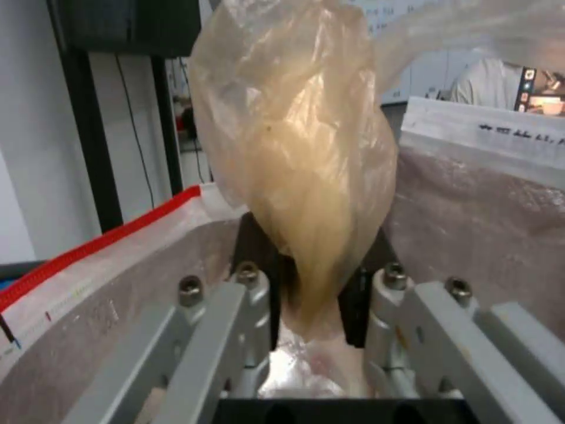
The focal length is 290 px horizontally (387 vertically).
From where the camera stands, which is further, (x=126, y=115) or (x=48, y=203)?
(x=126, y=115)

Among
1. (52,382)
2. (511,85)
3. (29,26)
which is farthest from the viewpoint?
(511,85)

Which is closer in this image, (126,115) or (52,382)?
(52,382)

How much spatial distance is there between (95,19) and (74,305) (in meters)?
0.698

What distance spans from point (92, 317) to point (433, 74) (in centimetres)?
303.8

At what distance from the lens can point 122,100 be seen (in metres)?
0.933

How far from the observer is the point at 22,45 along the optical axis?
59.5cm

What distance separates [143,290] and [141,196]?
36.60 inches

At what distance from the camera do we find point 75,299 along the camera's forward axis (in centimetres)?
18.0

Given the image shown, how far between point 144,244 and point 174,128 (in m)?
1.091

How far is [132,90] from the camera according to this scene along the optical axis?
3.227 ft

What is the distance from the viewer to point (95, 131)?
67.3 centimetres

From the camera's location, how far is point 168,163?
3.973 ft

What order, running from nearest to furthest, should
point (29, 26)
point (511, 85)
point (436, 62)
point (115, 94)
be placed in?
point (29, 26) < point (115, 94) < point (511, 85) < point (436, 62)

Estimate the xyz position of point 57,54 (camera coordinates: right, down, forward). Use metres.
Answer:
(-0.539, -0.285, 0.677)

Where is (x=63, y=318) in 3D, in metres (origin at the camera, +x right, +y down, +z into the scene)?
(-0.136, 0.049, 0.176)

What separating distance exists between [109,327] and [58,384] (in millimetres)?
35

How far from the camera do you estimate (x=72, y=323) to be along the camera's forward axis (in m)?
0.180

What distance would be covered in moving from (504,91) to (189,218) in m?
1.854

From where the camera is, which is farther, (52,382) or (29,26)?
(29,26)

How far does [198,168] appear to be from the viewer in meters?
1.598

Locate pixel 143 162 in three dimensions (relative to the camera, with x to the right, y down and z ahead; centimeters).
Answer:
(-51.1, -14.0, 105.0)

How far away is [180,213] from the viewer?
0.233 m
